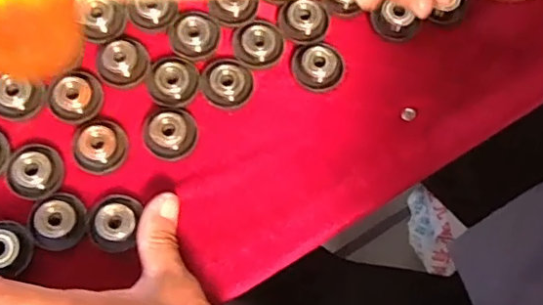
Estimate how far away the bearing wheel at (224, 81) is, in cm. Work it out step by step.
Opposite edges: (200, 84), (253, 84)
True size ~ 3.3 cm
Size in pixels = 253 - 200 = 53 px
Focal length ~ 550 px
Depth = focal length * true size / size in pixels = 550 * 3.3 / 53 = 34.2 cm
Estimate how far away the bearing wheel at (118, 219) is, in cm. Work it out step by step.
Opposite edges: (116, 194), (115, 252)
True size ~ 3.3 cm
Size in pixels = sqrt((116 - 115)**2 + (252 - 194)**2) = 58 px
Depth = focal length * true size / size in pixels = 550 * 3.3 / 58 = 31.3 cm
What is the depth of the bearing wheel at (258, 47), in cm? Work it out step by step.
Opposite edges: (233, 44), (284, 44)
True size ~ 3.2 cm
Size in pixels = 284 - 233 = 51 px
Depth = focal length * true size / size in pixels = 550 * 3.2 / 51 = 34.5 cm
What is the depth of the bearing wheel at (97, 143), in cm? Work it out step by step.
Opposite edges: (73, 147), (127, 147)
True size ~ 3.3 cm
Size in pixels = 127 - 73 = 54 px
Depth = focal length * true size / size in pixels = 550 * 3.3 / 54 = 33.6 cm
